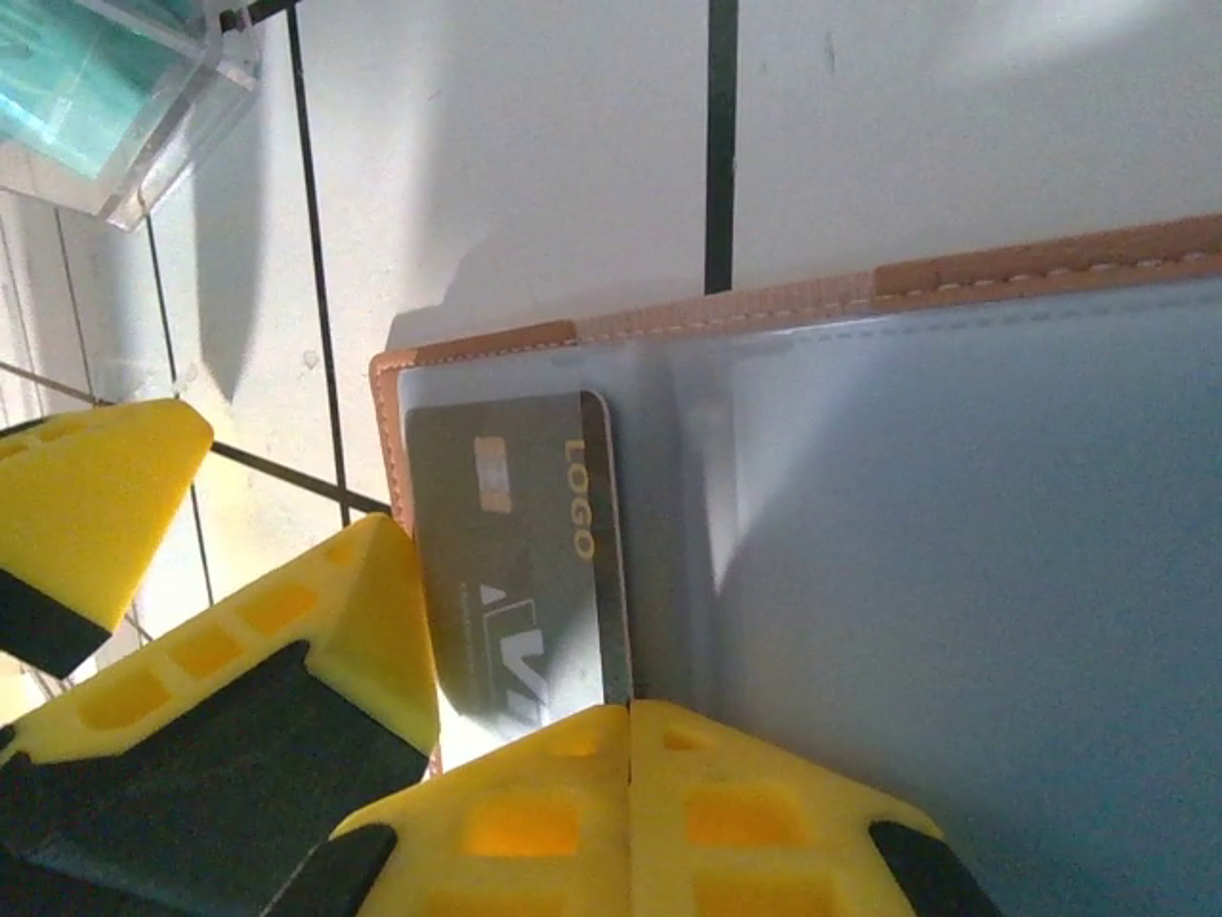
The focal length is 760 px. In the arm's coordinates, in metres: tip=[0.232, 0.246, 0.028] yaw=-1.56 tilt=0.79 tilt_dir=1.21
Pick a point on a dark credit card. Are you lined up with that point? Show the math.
Dark credit card: at (510, 476)
Spot straight below the gripper: (683, 709)
Offset right in the picture ~ -0.030 m
Offset up in the picture ~ 0.028 m
Picture right, in the arm's axes = (cos(yaw), sin(yaw)) = (cos(-1.56), sin(-1.56)) = (0.011, -1.000)
Picture up, in the arm's axes = (-sin(yaw), cos(yaw)) = (1.000, 0.011)
Move = offset right * picture right + offset up * picture up = -0.030 * (0.011, -1.000) + 0.028 * (1.000, 0.011) = (0.028, 0.030) m
Target = tip + move = (0.232, 0.246) + (0.028, 0.030) = (0.260, 0.276) m
Length of the move = sqrt(0.028**2 + 0.030**2) = 0.041 m
Lined up (within 0.02 m)? 0.041 >= 0.02, so no
